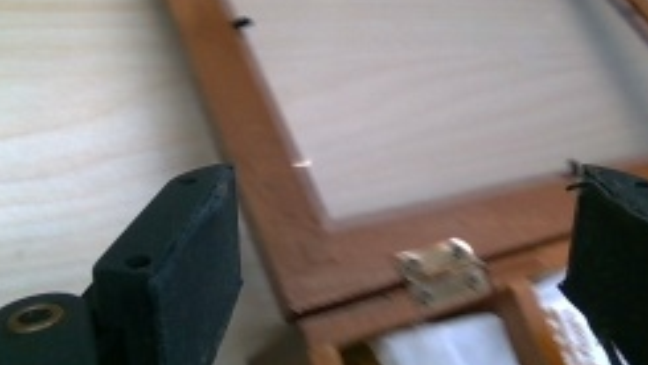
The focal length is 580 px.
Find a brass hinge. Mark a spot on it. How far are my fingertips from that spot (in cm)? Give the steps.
Where the fingertips would meet: pixel (408, 215), depth ≈ 11.4 cm
Brass hinge: pixel (443, 271), depth ≈ 15.2 cm
Forward = object depth − fingertip depth = 15.2 − 11.4 = 3.8 cm
Right of the fingertips ≈ 1.2 cm
Down from the fingertips ≈ 1.7 cm
Straight-line distance = √(forward² + right² + down²) = √(3.8² + 1.2² + 1.7²) = 4.3 cm
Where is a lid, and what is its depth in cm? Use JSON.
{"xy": [435, 54], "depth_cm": 26.5}
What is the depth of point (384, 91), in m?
0.241
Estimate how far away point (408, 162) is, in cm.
22.9
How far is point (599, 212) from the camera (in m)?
0.089
